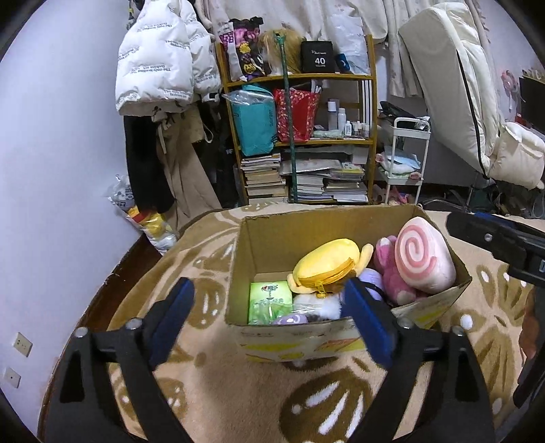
Q: Figure out the depth difference between the yellow zipped plush pouch near (x=324, y=264) and the closer round pink swirl plush cushion near (x=424, y=260)
Measure in millimetres. Number only.
A: 67
Q: Could you work out the distance between the yellow zipped plush pouch near (x=324, y=264) and the round pink swirl plush cushion near (x=424, y=260), in millimetres? Number only.
A: 111
Q: which one closer to camera, the beige patterned carpet near (x=238, y=392) or the surface at (x=218, y=356)?
A: beige patterned carpet near (x=238, y=392)
Q: Say the depth of the surface at (x=274, y=322). Measure in millimetres. Number only.
A: 209
Q: What depth would a depth sensor at the camera report for the brown corrugated cardboard box near (x=269, y=228), in millimetres? Number only.
A: 261
Q: If you measured straight from the brown corrugated cardboard box near (x=269, y=228) to the beige patterned carpet near (x=238, y=392) with a ruler, what would you get, in millimetres? Number only.
A: 205
